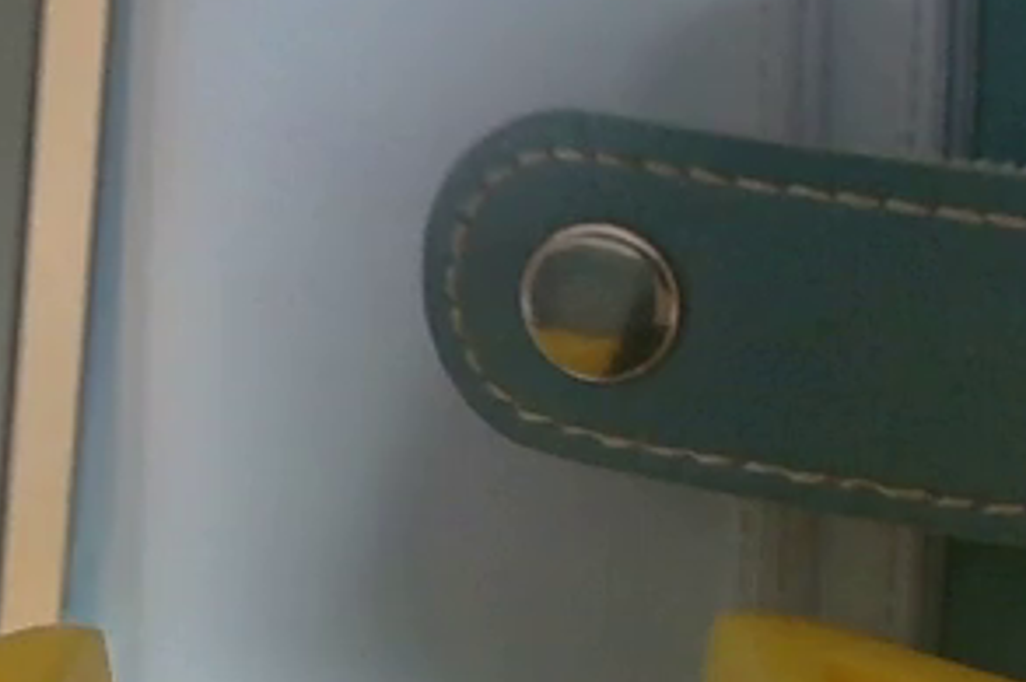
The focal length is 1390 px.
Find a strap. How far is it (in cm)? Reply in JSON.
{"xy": [943, 344], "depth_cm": 8.1}
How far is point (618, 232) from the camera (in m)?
0.09
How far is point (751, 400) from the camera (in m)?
0.08
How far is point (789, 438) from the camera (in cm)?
8.4
